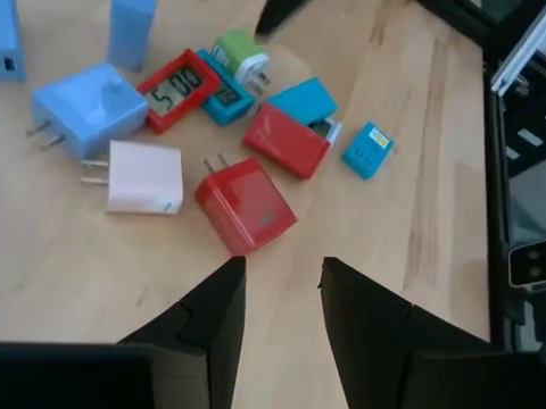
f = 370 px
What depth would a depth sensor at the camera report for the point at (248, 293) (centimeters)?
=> 23.8cm
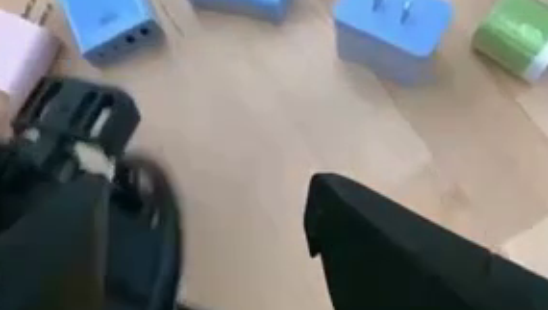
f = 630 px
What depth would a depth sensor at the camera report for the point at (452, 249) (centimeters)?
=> 8.2cm
